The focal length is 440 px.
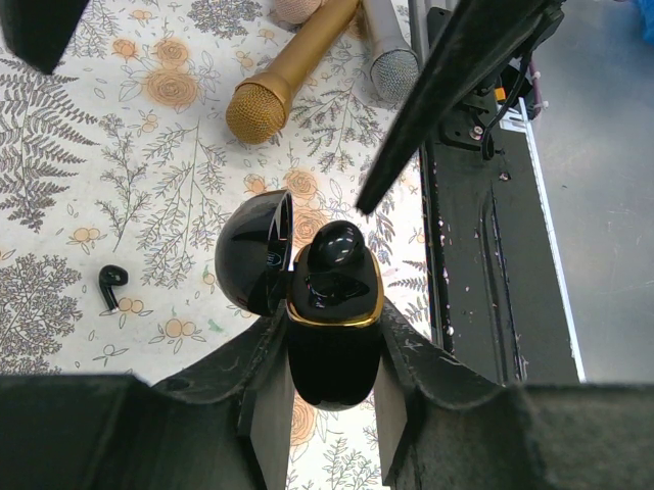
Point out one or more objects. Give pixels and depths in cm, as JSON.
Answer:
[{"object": "charging case", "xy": [334, 352], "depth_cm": 9.5}, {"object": "rounded black earbud", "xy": [336, 246], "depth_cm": 11.3}, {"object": "black base rail", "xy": [477, 256], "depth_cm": 39.7}]

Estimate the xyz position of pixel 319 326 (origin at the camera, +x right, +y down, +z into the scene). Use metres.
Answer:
(-0.002, 0.017, 0.093)

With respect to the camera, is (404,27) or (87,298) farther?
(404,27)

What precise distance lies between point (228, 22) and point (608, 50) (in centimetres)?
52.4

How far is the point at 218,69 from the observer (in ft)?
1.341

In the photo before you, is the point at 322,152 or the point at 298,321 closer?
the point at 298,321

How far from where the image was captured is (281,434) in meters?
0.106

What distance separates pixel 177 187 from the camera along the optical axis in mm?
349

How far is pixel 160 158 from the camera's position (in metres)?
0.356

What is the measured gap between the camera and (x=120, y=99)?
1.210 feet

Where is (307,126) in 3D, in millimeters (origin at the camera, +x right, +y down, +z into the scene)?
(-18, -110, 408)

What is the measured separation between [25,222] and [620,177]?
0.585m

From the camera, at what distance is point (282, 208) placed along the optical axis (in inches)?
4.43

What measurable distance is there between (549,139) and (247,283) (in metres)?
0.494

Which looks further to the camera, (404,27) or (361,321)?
(404,27)

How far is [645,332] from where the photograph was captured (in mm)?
410

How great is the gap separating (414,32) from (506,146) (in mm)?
176

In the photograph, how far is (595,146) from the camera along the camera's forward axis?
507 millimetres
